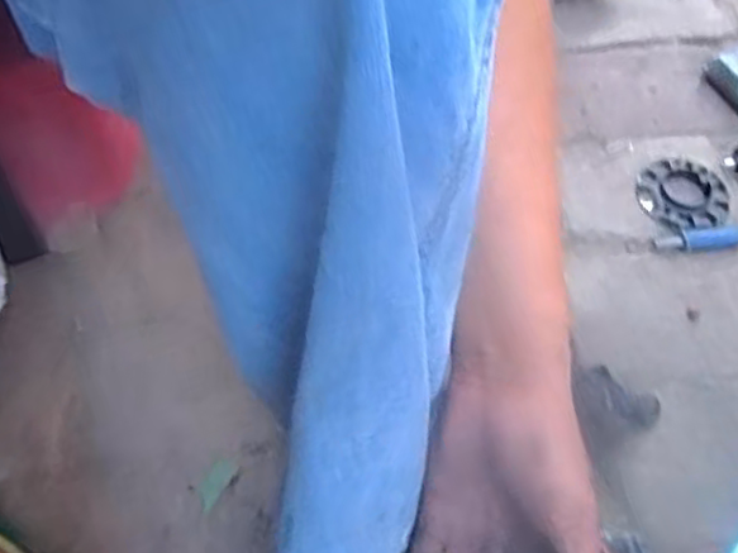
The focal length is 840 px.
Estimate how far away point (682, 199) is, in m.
0.714
